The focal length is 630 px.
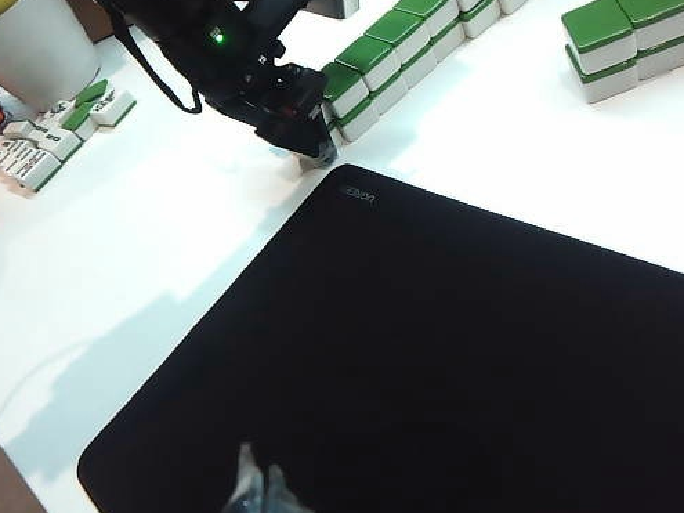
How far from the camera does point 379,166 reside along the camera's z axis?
47.0cm

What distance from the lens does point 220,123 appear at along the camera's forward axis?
2.018 ft

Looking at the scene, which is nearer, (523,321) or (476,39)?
(523,321)

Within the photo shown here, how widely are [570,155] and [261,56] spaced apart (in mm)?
207

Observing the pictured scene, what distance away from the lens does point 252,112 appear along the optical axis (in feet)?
1.401

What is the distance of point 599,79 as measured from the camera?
0.400 m

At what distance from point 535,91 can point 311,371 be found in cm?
25.0

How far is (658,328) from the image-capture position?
0.305m

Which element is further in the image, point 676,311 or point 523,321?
point 523,321

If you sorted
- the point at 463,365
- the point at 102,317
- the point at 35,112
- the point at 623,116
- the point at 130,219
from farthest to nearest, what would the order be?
the point at 35,112
the point at 130,219
the point at 102,317
the point at 623,116
the point at 463,365

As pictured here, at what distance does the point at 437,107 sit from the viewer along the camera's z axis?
482 mm

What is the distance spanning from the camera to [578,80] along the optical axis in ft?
1.418

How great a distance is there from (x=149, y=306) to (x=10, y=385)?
0.136 meters

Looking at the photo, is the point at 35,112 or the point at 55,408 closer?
the point at 55,408

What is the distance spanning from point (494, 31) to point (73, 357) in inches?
16.69

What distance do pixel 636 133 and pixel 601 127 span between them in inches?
0.83

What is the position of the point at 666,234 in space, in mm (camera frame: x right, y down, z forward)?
(169, -12, 335)

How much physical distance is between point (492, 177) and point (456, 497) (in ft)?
0.669

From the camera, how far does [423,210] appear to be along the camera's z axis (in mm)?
417

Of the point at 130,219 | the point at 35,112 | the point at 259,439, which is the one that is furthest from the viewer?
the point at 35,112

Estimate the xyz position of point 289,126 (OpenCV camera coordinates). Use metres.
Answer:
(-0.036, -0.090, 0.432)

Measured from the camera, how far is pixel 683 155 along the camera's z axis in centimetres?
36.0

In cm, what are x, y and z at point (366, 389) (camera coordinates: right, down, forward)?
(1.4, 7.4, 35.3)
